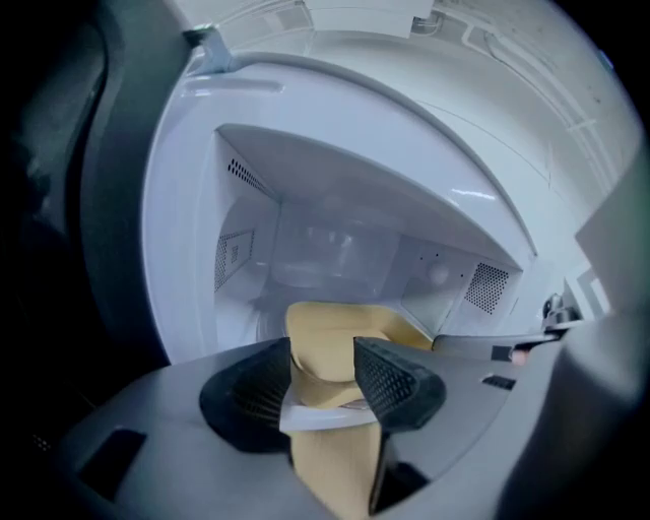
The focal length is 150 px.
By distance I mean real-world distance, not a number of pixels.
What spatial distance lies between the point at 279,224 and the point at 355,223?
6.21 inches

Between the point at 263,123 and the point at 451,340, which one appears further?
the point at 451,340

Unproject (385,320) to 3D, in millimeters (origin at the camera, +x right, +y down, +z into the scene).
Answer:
(77, 76, 181)

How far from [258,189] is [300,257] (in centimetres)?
21.6

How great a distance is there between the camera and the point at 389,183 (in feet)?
0.20

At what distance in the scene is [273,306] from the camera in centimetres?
24.1

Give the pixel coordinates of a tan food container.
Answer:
(329, 349)

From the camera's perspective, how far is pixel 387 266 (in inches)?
14.23

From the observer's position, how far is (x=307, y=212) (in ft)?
0.97

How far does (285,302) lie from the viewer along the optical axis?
265 millimetres

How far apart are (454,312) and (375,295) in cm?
20.1

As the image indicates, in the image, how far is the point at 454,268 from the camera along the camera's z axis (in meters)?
0.20

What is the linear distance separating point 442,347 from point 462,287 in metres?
0.10

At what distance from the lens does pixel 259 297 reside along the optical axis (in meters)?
0.24

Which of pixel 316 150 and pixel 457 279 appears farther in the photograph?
pixel 457 279

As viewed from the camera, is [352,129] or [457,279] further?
[457,279]

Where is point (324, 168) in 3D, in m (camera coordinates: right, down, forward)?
(0.000, -0.043, 0.064)

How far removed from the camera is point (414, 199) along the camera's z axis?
0.07 meters
